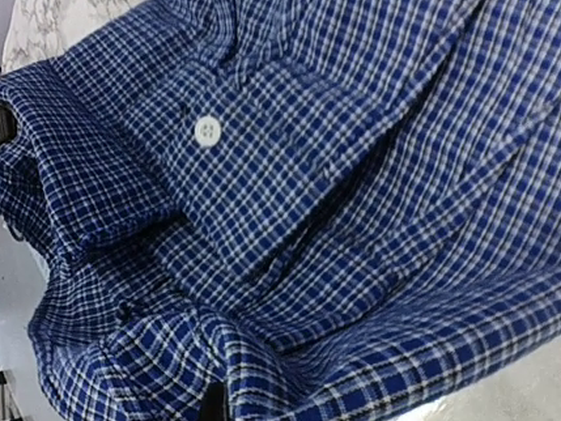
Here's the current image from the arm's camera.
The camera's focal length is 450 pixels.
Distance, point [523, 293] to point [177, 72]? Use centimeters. 18.3 cm
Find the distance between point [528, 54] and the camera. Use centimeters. 13.1 cm
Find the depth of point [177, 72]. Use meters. 0.215 m
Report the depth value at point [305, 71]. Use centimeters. 17.9 cm
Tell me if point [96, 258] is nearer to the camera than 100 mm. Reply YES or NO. NO
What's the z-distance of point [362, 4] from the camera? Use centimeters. 15.6 cm
